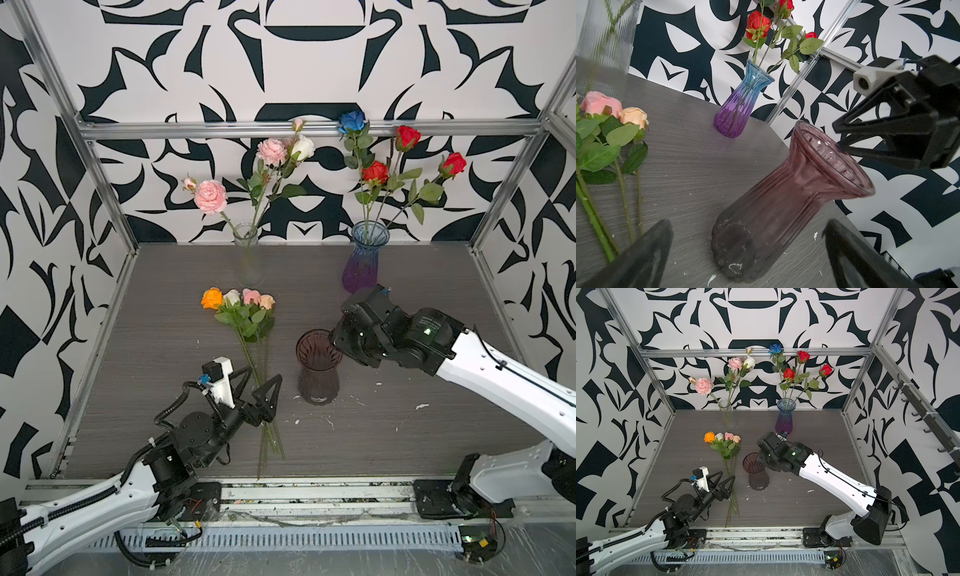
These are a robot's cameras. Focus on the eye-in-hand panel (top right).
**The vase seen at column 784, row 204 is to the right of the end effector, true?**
yes

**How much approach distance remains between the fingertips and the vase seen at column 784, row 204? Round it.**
I'd say 0.07 metres.

